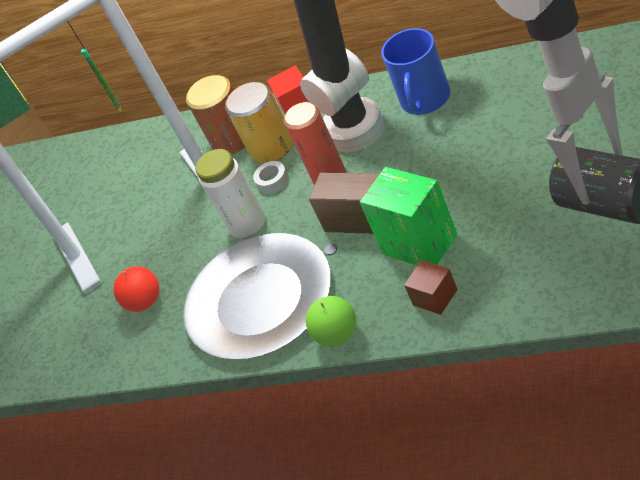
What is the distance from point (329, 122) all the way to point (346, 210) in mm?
210

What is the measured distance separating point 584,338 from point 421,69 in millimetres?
497

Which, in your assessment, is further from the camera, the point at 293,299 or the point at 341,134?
the point at 341,134

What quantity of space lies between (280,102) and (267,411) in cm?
92.5

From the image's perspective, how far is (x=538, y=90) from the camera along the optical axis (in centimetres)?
171.8

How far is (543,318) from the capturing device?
1451 mm

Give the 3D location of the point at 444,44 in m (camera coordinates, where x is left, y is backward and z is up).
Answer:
(-0.223, -2.083, 0.350)

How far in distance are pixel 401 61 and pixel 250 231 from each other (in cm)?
35.3

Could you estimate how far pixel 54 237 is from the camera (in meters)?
1.75

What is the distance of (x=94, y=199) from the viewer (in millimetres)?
1891

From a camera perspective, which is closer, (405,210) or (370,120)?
(405,210)

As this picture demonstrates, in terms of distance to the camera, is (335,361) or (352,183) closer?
(335,361)

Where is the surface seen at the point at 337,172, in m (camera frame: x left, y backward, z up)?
(-0.026, -1.710, 0.099)

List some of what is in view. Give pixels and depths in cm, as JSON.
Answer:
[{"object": "plate", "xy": [255, 295], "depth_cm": 163.1}]

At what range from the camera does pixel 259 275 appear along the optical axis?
5.425ft

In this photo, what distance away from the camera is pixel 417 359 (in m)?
1.49

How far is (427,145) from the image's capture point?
171.9cm

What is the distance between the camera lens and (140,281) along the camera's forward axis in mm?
1650
